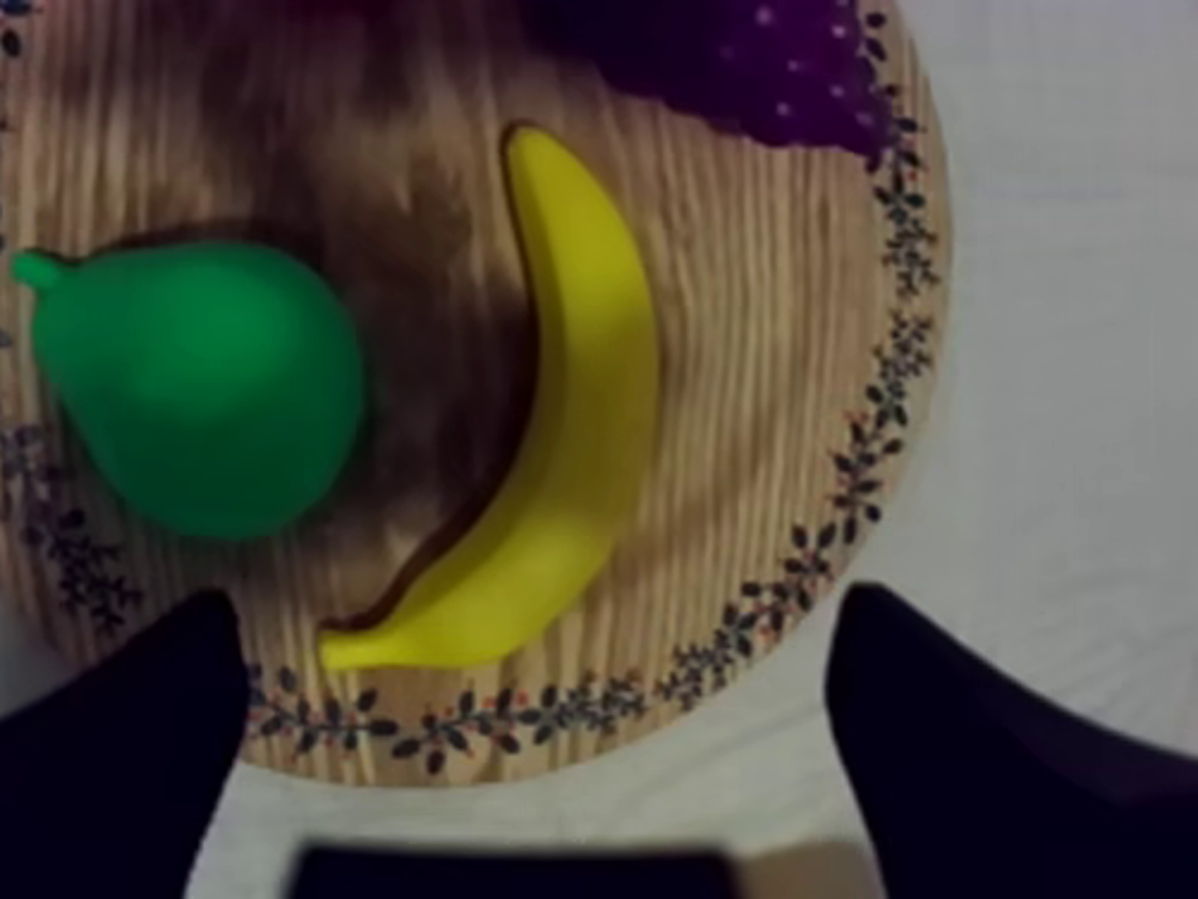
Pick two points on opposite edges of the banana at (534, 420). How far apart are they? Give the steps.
True size ≈ 12.3 cm
Edges: (442, 667), (616, 203)
Size in pixels = √((616 - 442)² + (667 - 203)²) = 496 px
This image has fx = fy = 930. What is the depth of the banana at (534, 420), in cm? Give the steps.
Distance = focal length · true size / size in pixels = 930 · 12.3 / 496 = 23.1 cm
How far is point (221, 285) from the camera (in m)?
0.17
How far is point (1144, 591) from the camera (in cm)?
37.2
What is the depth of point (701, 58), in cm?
20.7
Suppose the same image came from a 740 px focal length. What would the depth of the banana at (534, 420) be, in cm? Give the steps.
Distance = focal length · true size / size in pixels = 740 · 12.3 / 496 = 18.4 cm
